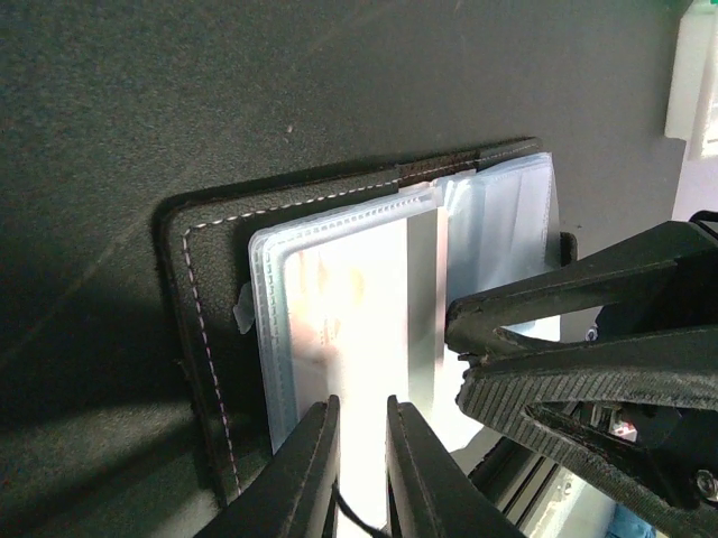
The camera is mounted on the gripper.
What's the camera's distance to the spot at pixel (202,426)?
8.6 centimetres
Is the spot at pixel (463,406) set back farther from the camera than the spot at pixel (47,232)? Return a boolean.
true
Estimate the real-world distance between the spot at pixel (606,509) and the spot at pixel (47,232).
72.1 centimetres
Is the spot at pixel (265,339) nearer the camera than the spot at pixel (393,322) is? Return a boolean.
true
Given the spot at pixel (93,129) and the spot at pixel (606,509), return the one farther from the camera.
the spot at pixel (606,509)
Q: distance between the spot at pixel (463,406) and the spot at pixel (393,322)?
2.9 centimetres
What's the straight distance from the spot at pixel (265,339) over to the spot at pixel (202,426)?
2.1 centimetres
